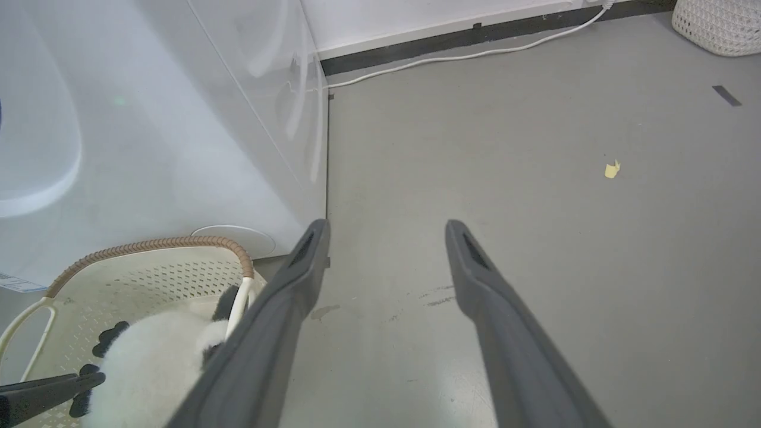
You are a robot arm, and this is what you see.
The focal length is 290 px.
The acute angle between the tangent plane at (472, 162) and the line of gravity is 90 deg.
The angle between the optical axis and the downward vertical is 33 deg.
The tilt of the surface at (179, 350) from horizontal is 34 deg.
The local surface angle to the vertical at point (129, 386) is 75 deg.
